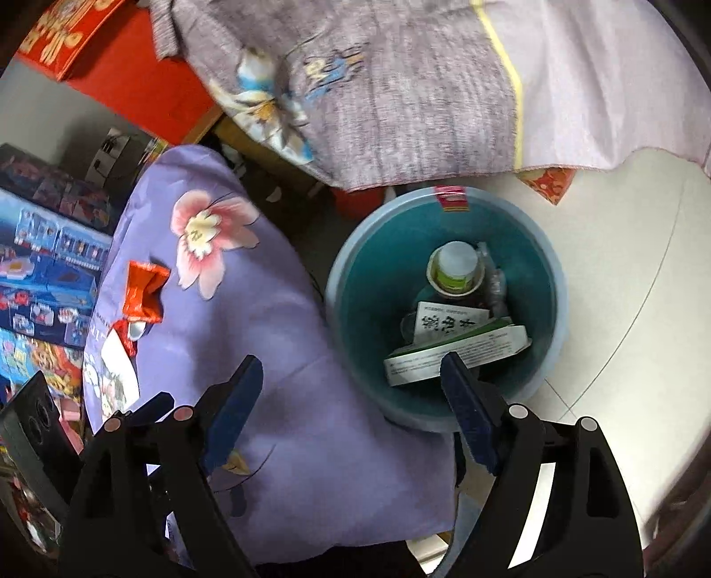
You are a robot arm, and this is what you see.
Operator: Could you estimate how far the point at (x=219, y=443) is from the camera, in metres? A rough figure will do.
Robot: Along the camera's viewing axis, the point at (x=219, y=443) is 0.07 metres out.
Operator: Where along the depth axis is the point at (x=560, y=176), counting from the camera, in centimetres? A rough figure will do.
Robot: From where the picture was taken, the point at (x=560, y=176) is about 46 centimetres away.
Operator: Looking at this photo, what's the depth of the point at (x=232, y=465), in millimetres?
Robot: The point at (x=232, y=465) appears at a camera distance of 215 millimetres.
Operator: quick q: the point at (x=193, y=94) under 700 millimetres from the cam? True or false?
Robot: true
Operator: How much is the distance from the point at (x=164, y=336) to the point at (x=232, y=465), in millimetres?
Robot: The point at (x=164, y=336) and the point at (x=232, y=465) are 206 millimetres apart.
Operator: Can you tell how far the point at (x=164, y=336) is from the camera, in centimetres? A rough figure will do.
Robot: The point at (x=164, y=336) has a depth from the camera of 31 centimetres.
